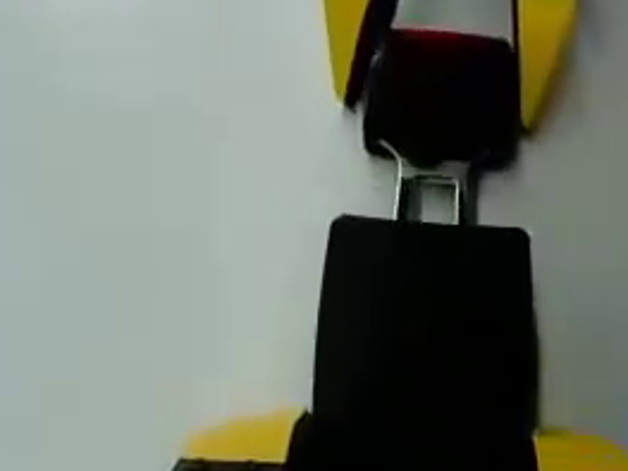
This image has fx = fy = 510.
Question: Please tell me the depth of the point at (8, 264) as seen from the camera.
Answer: 17.2 centimeters.

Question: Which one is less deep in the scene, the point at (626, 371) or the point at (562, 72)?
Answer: The point at (626, 371).

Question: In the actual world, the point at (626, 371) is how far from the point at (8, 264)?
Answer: 21.6 centimeters.

